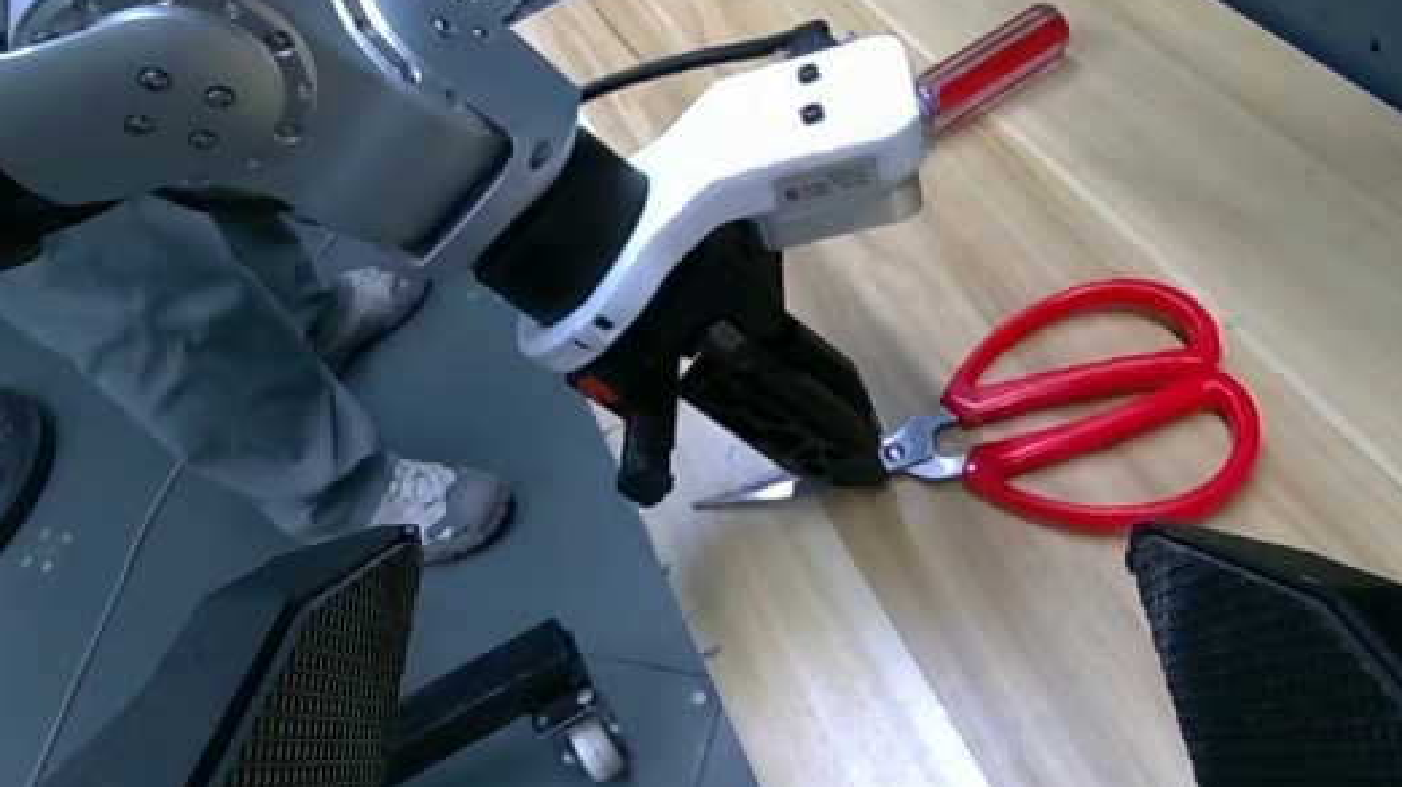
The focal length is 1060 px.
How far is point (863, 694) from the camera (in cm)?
30.1
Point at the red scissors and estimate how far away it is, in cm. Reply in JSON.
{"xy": [1180, 380], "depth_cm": 33.1}
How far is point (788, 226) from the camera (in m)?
0.273
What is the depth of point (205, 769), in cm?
6.2
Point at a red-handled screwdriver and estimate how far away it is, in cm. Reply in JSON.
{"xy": [978, 76], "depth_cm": 42.7}
